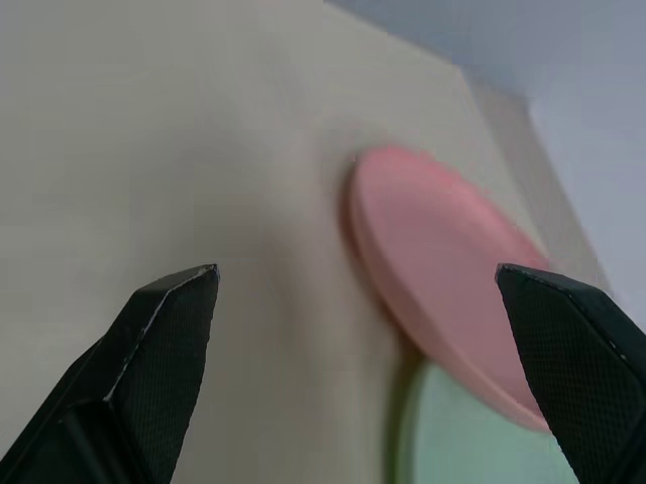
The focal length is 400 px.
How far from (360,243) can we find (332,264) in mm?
21

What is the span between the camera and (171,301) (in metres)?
0.073

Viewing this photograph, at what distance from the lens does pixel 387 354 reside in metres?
0.205

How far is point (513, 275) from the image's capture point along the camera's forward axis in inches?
3.77

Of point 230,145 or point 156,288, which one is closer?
point 156,288

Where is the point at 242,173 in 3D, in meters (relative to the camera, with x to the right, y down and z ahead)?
(-0.039, -0.034, 0.191)

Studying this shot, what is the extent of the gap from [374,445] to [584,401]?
0.425 feet

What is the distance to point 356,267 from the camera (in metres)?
0.215

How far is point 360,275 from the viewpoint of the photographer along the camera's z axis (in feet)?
0.706

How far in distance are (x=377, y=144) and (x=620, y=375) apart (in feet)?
0.779

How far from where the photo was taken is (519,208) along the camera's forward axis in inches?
17.45

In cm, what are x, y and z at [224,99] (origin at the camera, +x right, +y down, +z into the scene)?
(-5.0, -7.4, 20.1)

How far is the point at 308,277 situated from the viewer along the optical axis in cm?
19.2

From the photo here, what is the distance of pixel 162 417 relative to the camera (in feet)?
0.222

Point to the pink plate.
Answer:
[444, 332]

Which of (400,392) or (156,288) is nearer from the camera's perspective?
(156,288)
